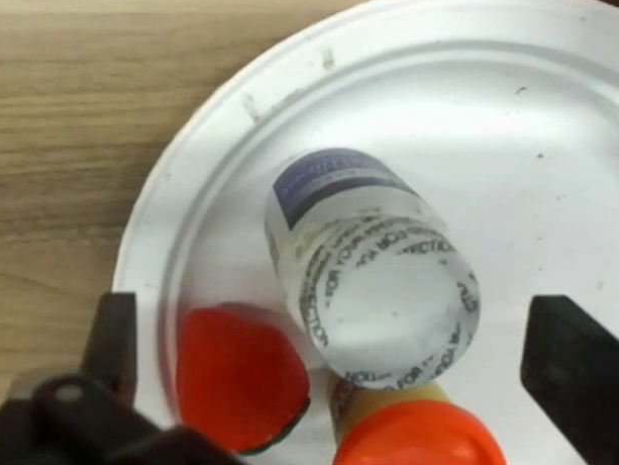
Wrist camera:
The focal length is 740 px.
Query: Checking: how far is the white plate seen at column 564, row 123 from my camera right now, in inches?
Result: approximately 9.6 in
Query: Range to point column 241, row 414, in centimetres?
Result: approximately 22.2 cm
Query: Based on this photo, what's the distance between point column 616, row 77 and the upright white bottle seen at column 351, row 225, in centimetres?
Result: approximately 10.4 cm
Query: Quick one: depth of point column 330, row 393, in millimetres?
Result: approximately 265 mm
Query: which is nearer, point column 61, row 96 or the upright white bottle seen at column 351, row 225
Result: the upright white bottle seen at column 351, row 225
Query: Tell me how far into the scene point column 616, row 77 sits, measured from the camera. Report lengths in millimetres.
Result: approximately 230 mm
